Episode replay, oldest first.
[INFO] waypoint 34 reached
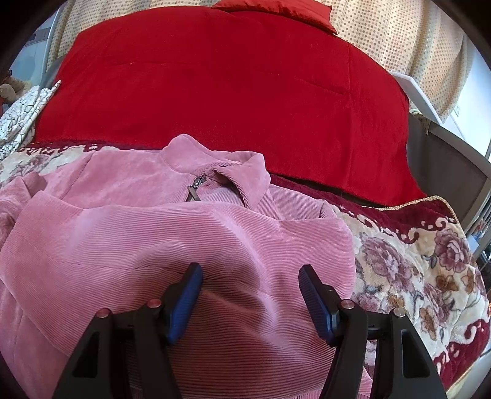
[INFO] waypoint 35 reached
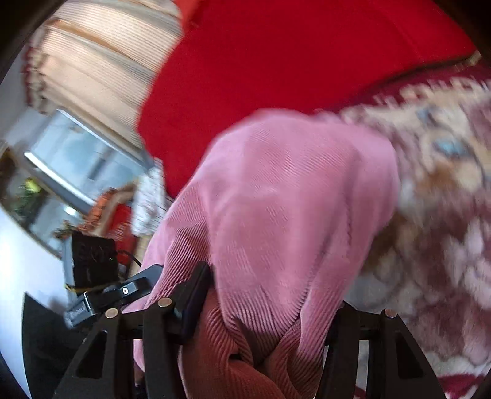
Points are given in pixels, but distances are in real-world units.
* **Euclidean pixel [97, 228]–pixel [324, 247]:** 41 in.
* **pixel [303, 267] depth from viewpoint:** 3 in.
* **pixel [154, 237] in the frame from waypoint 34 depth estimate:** 5 in.
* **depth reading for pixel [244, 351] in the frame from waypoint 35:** 3 in.
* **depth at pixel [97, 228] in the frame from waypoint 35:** 29 in.
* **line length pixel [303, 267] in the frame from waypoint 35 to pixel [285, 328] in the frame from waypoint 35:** 1 in.
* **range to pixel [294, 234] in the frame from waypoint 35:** 3 in.
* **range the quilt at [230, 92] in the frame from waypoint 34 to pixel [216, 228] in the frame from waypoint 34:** 15 in.
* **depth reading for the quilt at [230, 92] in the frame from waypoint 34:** 14 in.
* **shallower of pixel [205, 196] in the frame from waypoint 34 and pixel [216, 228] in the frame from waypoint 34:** Pixel [216, 228] in the frame from waypoint 34.
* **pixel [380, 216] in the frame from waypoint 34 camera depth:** 16 in.
